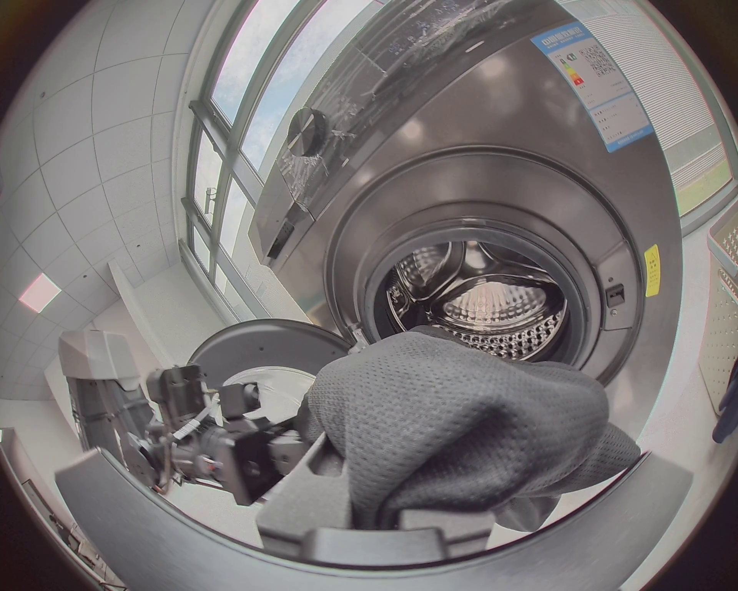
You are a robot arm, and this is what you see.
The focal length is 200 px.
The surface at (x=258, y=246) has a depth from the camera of 15 in.
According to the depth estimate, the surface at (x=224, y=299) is 119 in from the camera.
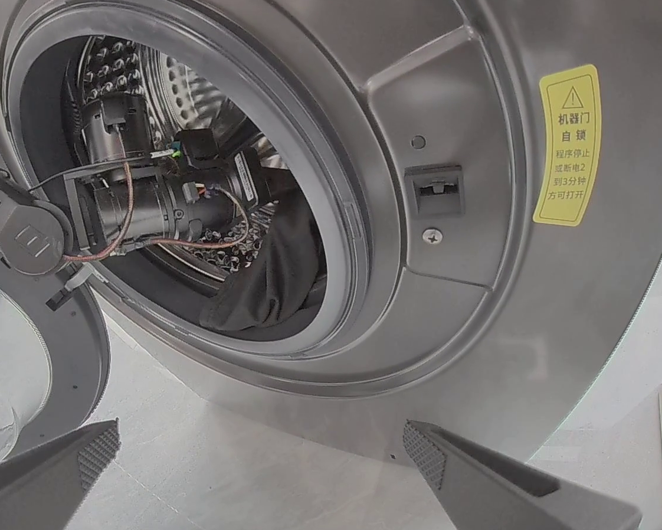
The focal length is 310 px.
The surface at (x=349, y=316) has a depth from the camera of 7 in.
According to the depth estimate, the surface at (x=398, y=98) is 4 in from the camera.
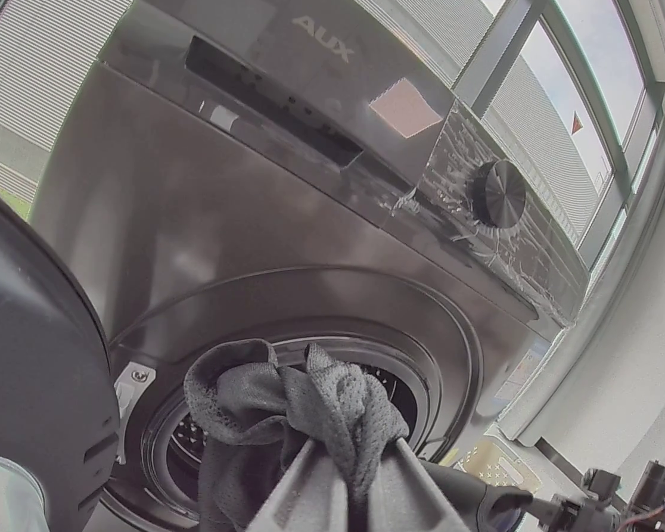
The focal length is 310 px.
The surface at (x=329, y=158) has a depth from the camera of 8 in.
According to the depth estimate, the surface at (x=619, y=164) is 61 in from the camera.
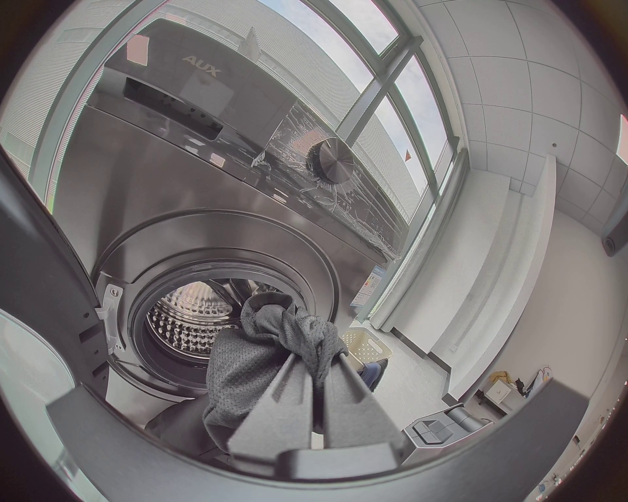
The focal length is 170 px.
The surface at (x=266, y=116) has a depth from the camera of 6 in.
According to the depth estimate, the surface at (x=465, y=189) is 73 in from the camera.
